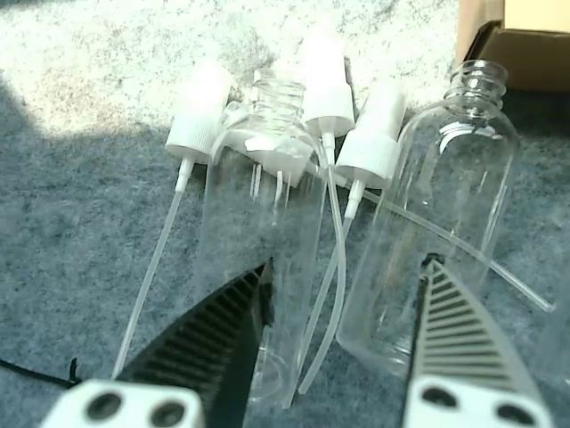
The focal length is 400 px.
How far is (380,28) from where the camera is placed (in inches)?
7.25

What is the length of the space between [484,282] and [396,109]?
77 millimetres

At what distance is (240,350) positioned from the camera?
0.101 metres

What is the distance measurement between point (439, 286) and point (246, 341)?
53 mm

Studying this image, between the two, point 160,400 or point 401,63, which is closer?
point 160,400

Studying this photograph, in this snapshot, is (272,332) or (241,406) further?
(272,332)

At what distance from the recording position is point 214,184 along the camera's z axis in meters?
0.186

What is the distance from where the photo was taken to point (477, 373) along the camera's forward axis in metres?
0.078

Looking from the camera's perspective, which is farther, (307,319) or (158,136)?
(158,136)

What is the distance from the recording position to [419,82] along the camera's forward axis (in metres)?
0.177

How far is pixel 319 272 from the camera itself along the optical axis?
171 millimetres

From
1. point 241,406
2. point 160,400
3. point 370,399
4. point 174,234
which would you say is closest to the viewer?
point 160,400

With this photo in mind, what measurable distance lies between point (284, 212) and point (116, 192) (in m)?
0.083

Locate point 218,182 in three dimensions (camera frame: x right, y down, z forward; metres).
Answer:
(-0.030, -0.014, 0.186)

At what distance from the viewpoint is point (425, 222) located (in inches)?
6.58

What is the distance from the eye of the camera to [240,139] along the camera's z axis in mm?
164

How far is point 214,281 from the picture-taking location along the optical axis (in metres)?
0.179

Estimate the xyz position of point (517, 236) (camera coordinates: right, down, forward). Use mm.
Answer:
(93, 9, 161)

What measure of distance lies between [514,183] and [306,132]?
0.285 ft

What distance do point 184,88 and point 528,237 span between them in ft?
0.537

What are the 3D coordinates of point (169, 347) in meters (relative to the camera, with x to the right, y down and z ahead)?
(-0.027, 0.031, 0.093)

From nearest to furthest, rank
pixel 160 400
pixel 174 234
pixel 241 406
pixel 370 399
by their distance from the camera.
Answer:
pixel 160 400 < pixel 241 406 < pixel 370 399 < pixel 174 234
